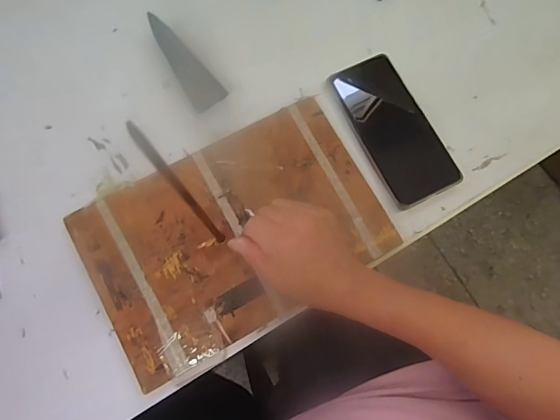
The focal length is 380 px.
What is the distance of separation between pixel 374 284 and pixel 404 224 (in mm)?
102

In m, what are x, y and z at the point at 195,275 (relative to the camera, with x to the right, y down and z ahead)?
(-0.078, 0.061, 0.356)

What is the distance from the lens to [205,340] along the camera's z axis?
344 millimetres

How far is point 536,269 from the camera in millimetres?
1178

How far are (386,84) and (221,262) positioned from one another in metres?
0.254

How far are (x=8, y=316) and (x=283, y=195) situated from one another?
0.907 feet

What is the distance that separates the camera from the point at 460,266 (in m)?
1.158

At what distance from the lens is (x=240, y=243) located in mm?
329

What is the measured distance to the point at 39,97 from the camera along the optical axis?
1.335ft

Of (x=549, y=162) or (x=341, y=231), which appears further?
(x=549, y=162)

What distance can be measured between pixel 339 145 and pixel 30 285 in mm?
328

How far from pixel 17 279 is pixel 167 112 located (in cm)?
21.7

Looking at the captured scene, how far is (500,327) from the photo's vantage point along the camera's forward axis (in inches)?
11.64

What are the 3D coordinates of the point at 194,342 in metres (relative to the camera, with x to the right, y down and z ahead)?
(-0.076, 0.118, 0.343)

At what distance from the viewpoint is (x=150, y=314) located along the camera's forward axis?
347 mm

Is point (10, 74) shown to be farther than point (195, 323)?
Yes

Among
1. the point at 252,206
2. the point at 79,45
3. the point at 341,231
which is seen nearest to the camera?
the point at 341,231

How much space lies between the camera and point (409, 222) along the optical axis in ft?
1.274

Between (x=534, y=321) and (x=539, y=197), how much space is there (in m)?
0.392

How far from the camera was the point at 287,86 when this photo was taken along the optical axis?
15.94 inches

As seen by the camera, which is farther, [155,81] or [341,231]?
[155,81]

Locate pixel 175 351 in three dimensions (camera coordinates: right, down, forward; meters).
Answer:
(-0.093, 0.126, 0.341)

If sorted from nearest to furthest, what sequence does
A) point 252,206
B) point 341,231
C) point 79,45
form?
point 341,231
point 252,206
point 79,45
